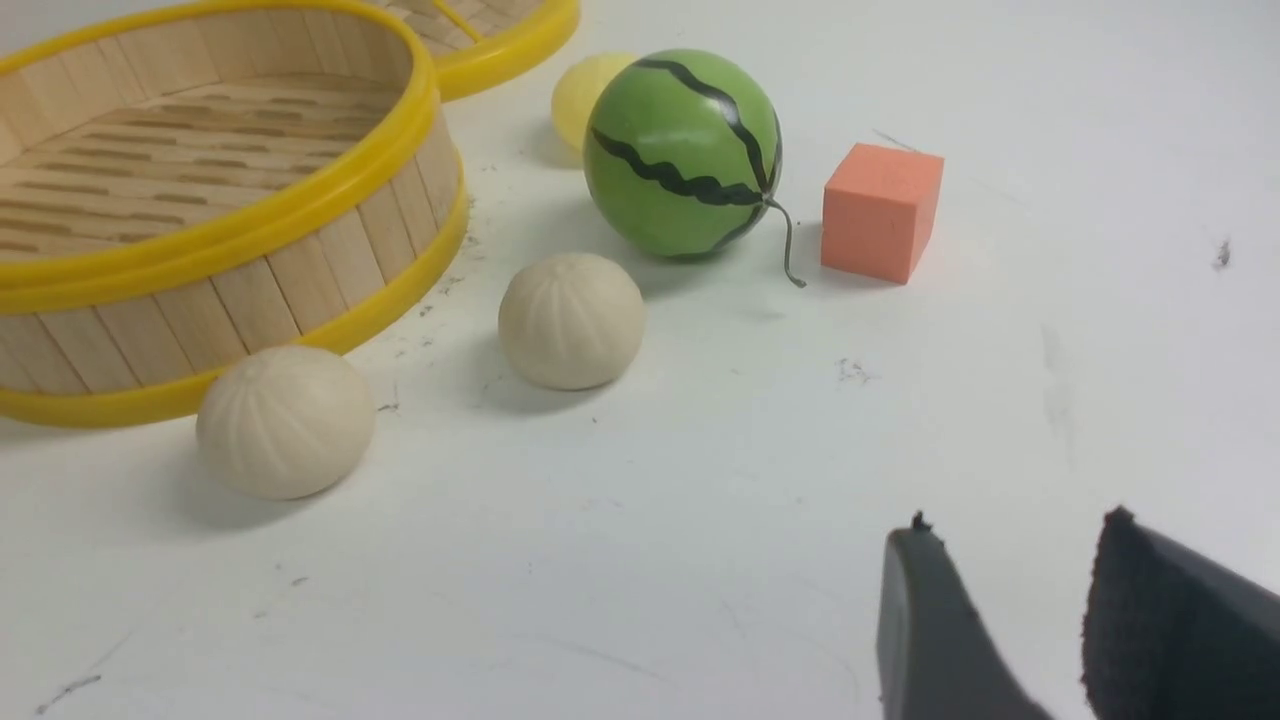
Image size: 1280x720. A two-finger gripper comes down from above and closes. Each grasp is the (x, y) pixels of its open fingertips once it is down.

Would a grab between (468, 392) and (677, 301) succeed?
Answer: Yes

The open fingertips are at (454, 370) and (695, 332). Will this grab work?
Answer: Yes

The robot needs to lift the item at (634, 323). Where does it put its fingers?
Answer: [[477, 353], [673, 338]]

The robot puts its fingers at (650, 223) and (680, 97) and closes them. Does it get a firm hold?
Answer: Yes

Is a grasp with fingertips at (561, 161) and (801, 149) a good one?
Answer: Yes

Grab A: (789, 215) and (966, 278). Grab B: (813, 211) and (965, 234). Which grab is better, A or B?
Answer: B

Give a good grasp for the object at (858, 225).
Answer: [[812, 218], [956, 250]]

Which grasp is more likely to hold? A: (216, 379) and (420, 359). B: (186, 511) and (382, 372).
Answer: B

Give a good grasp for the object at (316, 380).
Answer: [[186, 458], [411, 427]]

